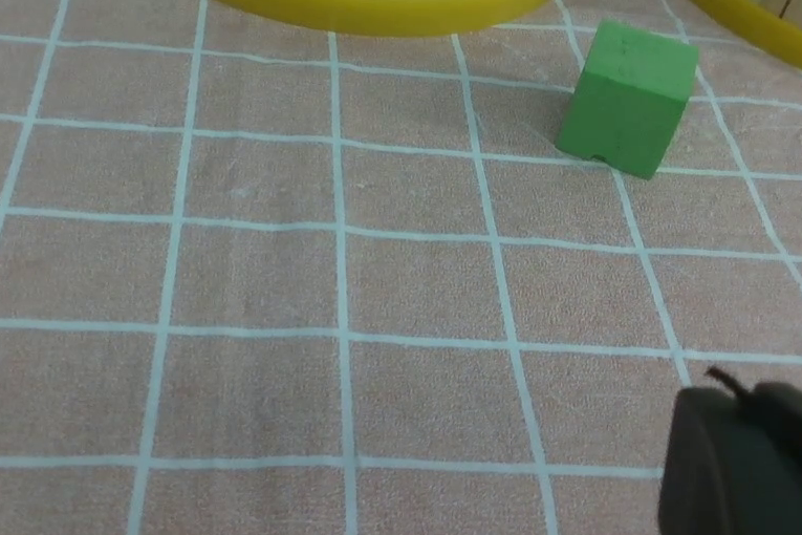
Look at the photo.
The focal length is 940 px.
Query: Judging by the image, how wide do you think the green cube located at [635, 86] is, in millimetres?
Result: 34 millimetres.
